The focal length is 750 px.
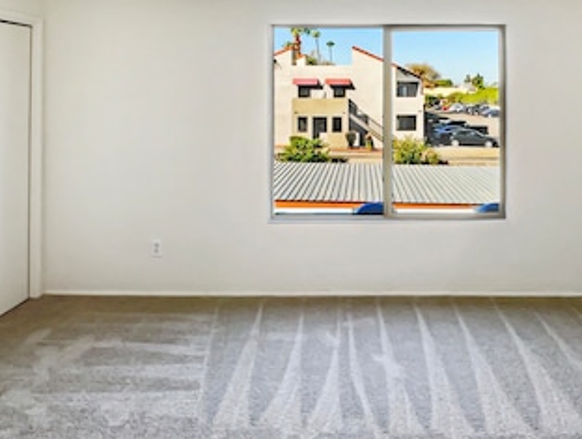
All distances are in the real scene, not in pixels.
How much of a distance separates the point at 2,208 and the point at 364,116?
2.74 metres

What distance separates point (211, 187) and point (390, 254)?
4.90ft

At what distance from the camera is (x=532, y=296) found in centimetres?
569

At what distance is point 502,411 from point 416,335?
4.33 ft

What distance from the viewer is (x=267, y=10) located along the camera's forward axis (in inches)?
227

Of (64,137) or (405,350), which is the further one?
(64,137)

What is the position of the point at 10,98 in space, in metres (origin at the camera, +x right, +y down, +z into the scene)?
(-1.94, -0.84, 5.42)

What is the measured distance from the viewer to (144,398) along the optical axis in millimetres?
3789

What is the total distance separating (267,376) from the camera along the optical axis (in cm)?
410

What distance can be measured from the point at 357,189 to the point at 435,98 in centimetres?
96

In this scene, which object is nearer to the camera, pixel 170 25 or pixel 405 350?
pixel 405 350

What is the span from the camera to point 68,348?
15.2 feet

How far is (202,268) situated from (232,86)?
1426 millimetres

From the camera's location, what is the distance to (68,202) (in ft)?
19.6

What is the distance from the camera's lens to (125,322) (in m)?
5.19

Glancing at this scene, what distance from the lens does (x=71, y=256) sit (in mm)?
5993

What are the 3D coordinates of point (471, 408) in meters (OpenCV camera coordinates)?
(0.88, 0.92, 3.55)

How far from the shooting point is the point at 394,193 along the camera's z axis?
591 centimetres

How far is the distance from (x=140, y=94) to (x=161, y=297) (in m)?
1.57

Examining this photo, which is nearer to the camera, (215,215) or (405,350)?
(405,350)

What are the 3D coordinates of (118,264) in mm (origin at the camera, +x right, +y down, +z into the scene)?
(-1337, 353, 5976)
